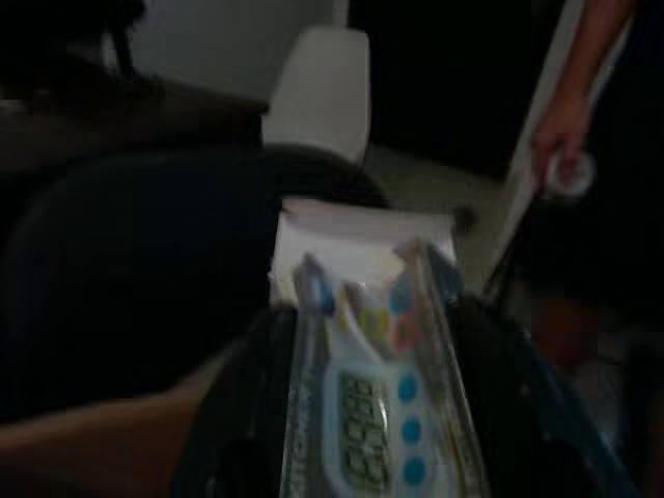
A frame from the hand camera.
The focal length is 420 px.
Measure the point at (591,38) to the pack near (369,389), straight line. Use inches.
It's about 26.3 in.
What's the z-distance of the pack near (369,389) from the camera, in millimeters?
Looks like 100 mm.
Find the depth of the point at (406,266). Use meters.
Maybe 0.126 m.
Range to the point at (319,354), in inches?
The depth is 4.1 in.
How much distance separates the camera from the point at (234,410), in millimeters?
Roughly 73 mm.
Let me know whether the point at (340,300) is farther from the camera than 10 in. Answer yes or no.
no
